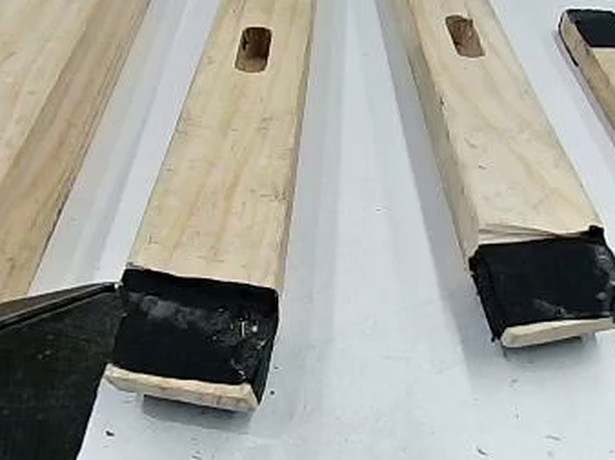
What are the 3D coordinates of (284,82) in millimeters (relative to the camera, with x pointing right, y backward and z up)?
(-7, -188, 48)

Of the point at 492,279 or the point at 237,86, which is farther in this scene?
the point at 237,86

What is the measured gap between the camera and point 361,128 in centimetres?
21.0

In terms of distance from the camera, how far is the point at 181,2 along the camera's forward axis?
0.265 m

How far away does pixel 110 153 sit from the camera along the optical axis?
0.644 ft

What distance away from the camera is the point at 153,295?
0.431 ft

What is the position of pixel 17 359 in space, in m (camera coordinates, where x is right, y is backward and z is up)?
(-0.036, -0.073, -0.016)

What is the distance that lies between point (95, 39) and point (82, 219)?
0.069m

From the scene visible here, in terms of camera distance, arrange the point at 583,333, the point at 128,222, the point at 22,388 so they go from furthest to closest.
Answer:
1. the point at 128,222
2. the point at 583,333
3. the point at 22,388

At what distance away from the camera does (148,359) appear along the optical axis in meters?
0.123

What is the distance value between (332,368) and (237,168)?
0.200 ft

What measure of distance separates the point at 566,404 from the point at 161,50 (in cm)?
20.2

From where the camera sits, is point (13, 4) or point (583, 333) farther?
point (13, 4)

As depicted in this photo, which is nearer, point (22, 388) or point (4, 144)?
point (22, 388)

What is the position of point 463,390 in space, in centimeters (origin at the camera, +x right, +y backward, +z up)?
(4.0, -13.8, -4.2)

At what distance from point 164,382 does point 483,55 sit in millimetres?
160

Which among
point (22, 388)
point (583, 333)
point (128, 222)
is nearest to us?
point (22, 388)

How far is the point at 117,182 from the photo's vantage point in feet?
0.613

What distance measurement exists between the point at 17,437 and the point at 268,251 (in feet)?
0.242

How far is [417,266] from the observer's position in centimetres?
16.5

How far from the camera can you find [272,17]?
8.50 inches

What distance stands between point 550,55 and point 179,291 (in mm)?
207

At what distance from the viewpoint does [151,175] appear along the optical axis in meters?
0.190
